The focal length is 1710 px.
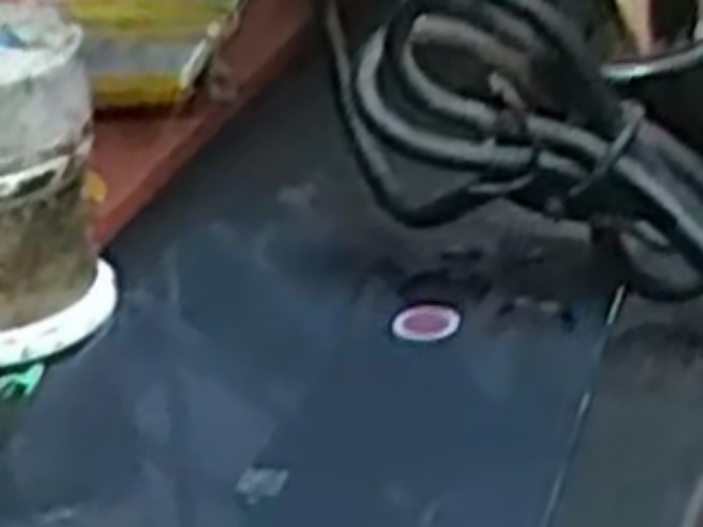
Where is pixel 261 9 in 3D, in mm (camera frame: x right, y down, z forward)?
(-18, -50, 336)

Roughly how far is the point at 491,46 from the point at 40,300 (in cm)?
7.0

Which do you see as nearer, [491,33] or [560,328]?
[491,33]

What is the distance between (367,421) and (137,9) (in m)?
0.108

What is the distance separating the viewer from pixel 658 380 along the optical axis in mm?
219

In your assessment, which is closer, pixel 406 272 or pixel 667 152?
pixel 667 152

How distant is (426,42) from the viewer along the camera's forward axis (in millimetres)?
216

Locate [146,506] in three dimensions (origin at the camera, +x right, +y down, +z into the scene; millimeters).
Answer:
(-30, 36, 250)

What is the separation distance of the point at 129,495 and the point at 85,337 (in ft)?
0.084

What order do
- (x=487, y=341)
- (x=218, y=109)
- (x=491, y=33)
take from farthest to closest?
(x=218, y=109)
(x=487, y=341)
(x=491, y=33)

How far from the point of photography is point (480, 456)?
0.814ft

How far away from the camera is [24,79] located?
21.7cm

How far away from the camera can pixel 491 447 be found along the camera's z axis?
0.809ft

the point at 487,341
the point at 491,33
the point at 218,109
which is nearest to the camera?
the point at 491,33

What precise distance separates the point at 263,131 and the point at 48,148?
68 mm

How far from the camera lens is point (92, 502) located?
0.247m

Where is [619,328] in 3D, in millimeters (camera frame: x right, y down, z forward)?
(35, 9, 227)

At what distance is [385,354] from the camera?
0.778ft

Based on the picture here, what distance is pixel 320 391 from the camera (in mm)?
243

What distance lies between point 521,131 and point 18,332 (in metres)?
0.073

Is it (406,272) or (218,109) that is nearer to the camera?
(406,272)

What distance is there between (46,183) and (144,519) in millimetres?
55

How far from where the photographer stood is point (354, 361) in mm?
238
